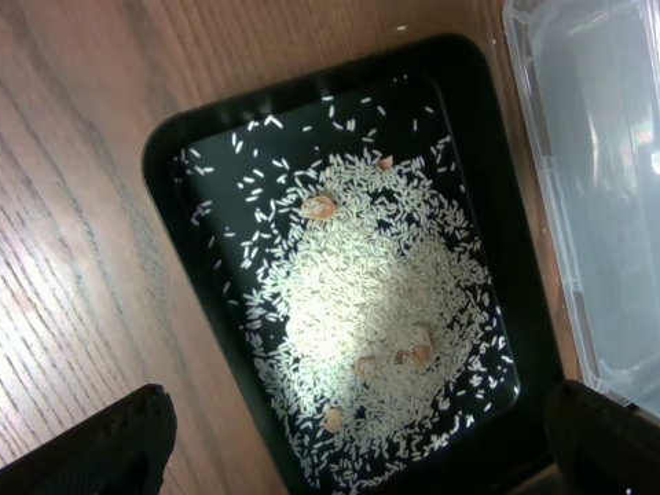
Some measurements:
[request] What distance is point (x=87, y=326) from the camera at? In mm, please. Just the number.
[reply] 244
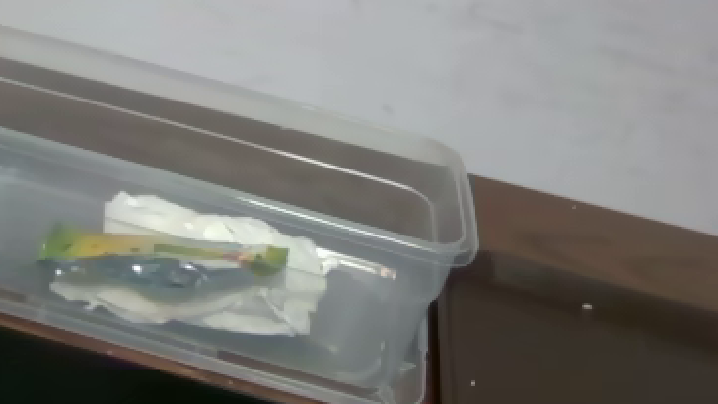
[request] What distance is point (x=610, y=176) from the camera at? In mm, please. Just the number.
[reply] 642
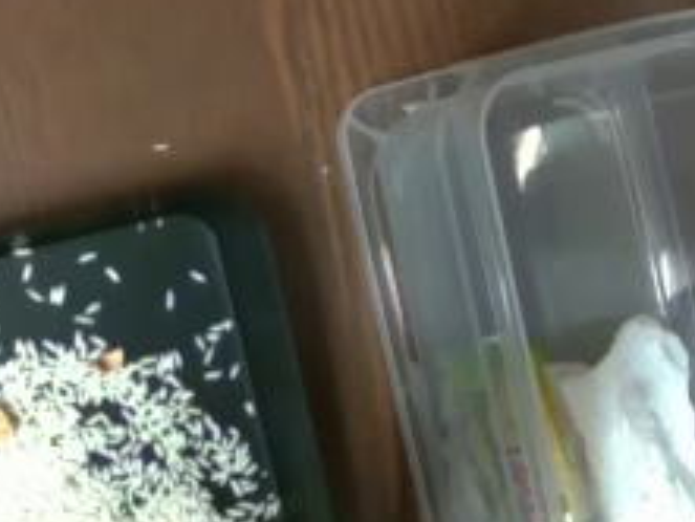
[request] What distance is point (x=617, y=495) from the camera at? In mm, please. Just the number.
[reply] 418
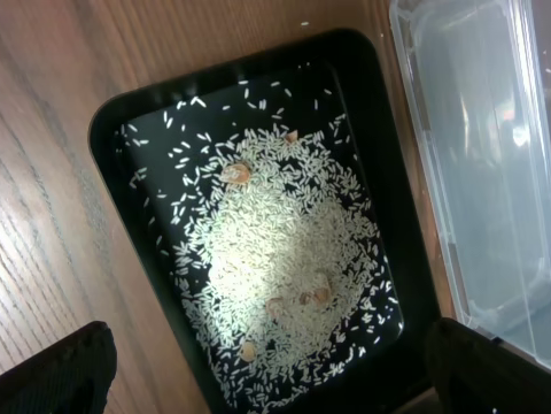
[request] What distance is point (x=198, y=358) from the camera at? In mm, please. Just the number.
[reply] 272
